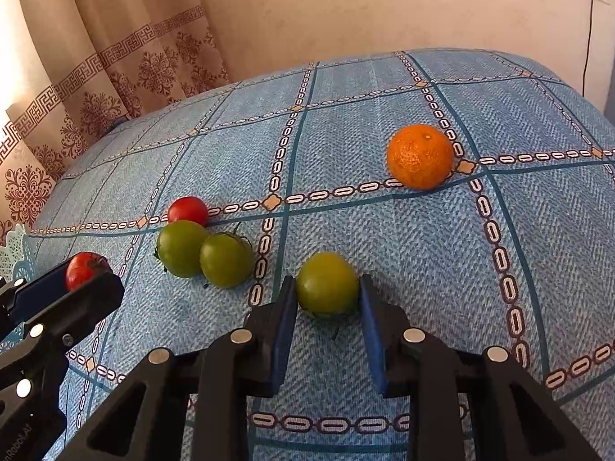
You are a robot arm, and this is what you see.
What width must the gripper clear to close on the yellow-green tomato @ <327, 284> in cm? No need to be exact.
~3 cm
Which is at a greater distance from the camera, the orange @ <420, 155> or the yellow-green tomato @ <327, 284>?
the orange
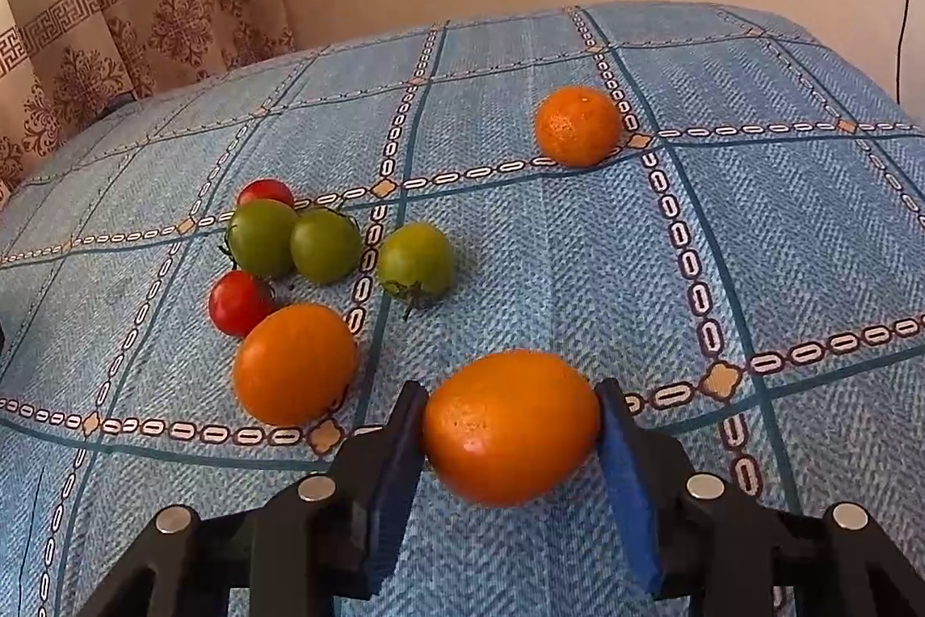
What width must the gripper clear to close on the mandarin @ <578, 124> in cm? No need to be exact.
~4 cm
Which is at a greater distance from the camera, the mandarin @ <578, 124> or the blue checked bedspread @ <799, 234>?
the mandarin
